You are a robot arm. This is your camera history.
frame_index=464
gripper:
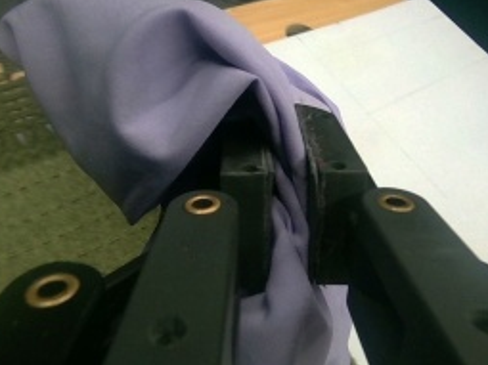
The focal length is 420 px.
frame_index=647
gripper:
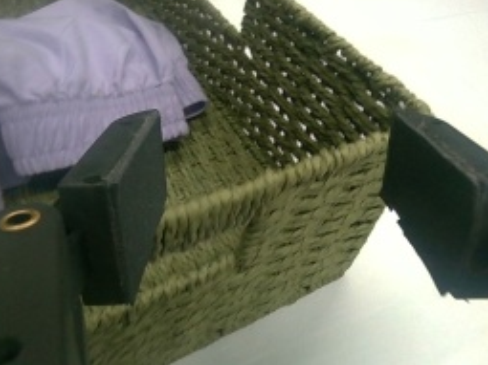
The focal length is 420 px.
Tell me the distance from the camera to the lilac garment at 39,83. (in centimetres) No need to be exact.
The lilac garment at 39,83 sits 22 cm from the camera.
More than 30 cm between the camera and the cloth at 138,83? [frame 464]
no
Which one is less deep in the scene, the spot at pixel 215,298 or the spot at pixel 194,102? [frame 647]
Of the spot at pixel 215,298 and the spot at pixel 194,102, the shallower in depth is the spot at pixel 215,298.
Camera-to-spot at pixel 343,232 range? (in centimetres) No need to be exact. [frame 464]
The spot at pixel 343,232 has a depth from the camera of 9 cm.
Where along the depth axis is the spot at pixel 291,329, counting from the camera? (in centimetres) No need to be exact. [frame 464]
The depth at the spot at pixel 291,329 is 9 cm.
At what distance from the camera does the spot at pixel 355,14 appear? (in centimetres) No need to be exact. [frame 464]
The camera is separated from the spot at pixel 355,14 by 63 cm.
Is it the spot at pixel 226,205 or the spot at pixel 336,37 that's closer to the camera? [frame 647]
Of the spot at pixel 226,205 and the spot at pixel 336,37, the lower depth value goes to the spot at pixel 226,205.
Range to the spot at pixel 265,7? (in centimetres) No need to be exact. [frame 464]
The distance between the camera and the spot at pixel 265,7 comes out to 60 cm.
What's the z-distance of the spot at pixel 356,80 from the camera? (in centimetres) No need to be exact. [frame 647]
The spot at pixel 356,80 appears at a camera distance of 19 cm.
